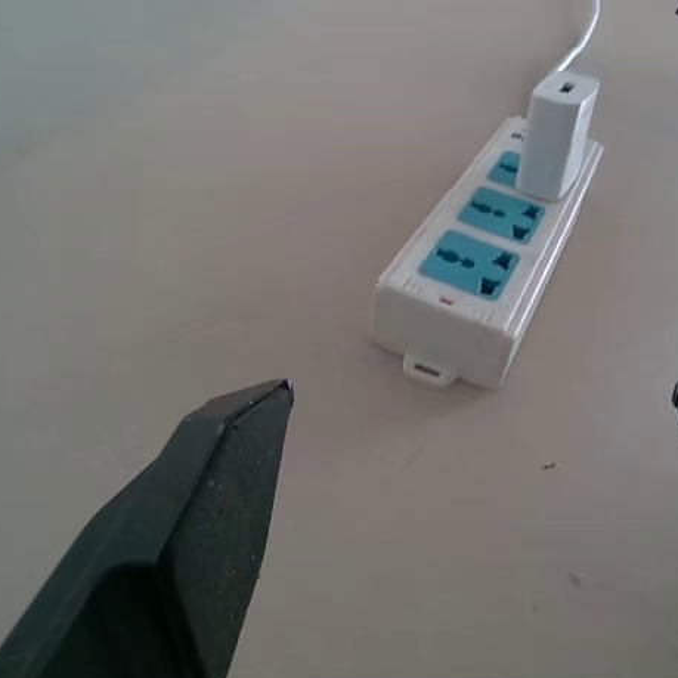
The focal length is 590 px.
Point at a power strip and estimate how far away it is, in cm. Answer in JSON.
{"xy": [458, 296], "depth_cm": 22.6}
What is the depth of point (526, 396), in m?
0.247
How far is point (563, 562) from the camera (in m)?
0.199
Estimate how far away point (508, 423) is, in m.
0.237
